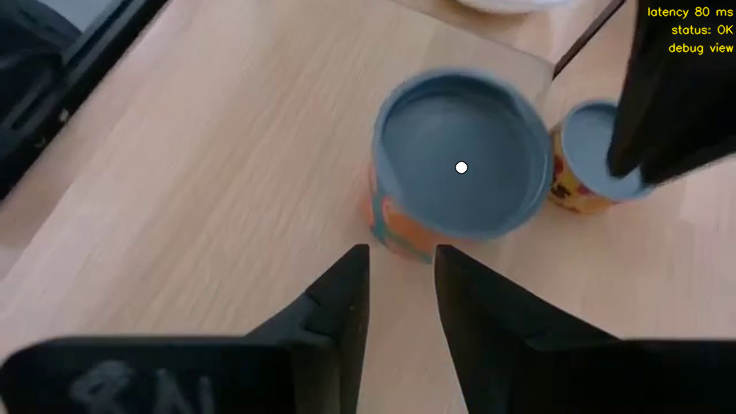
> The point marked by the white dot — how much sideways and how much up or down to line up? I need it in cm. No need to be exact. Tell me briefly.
Correction is 2 cm right and 2 cm up.
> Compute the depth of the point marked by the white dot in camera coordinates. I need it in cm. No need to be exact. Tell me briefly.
About 13 cm from the camera.
